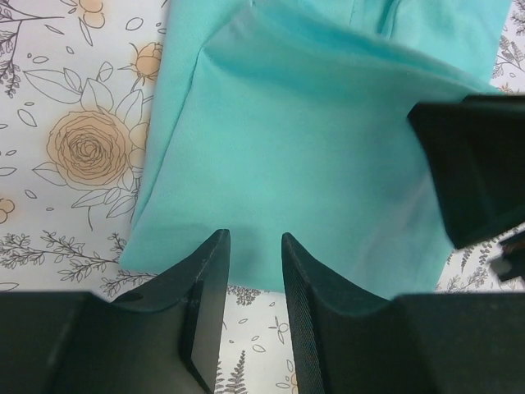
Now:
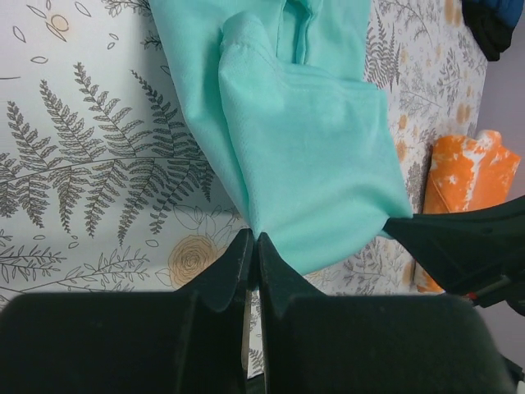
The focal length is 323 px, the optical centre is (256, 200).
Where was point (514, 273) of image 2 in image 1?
out of view
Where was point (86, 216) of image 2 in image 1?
out of view
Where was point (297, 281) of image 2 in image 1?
on the gripper
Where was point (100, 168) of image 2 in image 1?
out of view
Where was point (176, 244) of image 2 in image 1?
out of view
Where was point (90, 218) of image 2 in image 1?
out of view
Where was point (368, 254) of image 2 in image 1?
out of view
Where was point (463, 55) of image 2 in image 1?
out of view
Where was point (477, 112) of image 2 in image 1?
out of view
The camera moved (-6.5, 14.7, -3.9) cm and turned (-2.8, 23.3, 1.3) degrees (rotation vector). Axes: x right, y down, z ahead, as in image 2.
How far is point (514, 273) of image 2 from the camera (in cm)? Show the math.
Match in image 1: out of view, so can't triangulate
Depth by eye ≈ 25.7 cm
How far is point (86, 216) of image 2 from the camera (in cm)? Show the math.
Match in image 1: out of view, so can't triangulate
Depth by eye ≈ 17.8 cm
